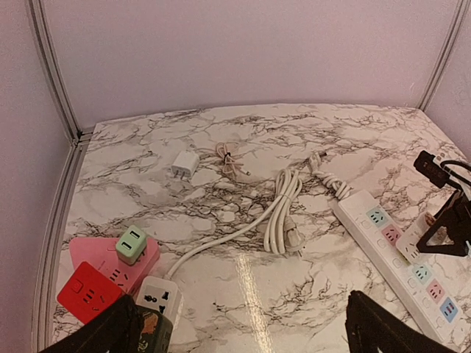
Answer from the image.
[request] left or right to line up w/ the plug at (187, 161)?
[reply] left
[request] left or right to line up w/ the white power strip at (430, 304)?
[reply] right
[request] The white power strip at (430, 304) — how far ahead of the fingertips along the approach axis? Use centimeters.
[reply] 11
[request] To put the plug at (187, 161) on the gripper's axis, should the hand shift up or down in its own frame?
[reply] down
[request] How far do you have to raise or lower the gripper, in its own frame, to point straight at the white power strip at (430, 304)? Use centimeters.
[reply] 20 down
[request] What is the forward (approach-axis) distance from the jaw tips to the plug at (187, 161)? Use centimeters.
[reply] 36
